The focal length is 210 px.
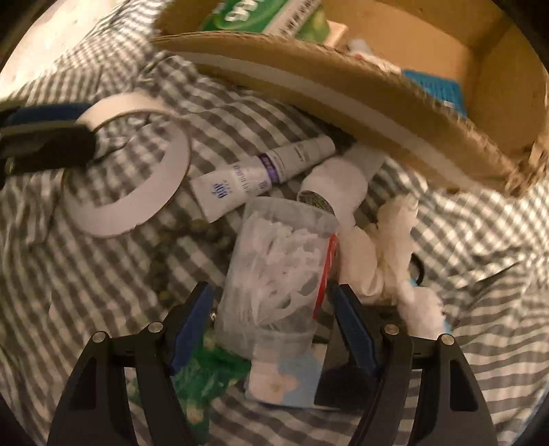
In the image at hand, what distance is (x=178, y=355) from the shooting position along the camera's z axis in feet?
0.207

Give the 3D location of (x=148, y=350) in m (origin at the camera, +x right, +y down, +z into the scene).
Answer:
(-0.046, 0.045, 0.058)

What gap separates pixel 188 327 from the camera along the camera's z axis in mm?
77

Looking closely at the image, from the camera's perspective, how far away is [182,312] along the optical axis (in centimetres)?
8.3

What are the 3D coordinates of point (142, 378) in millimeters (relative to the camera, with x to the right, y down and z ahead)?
(-42, 48, 45)

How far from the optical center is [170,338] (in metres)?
0.067

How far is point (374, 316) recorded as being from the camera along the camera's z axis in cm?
8.1

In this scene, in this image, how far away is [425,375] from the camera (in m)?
0.054

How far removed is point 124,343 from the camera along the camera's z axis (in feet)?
0.201

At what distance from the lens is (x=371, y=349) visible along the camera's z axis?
0.211 feet
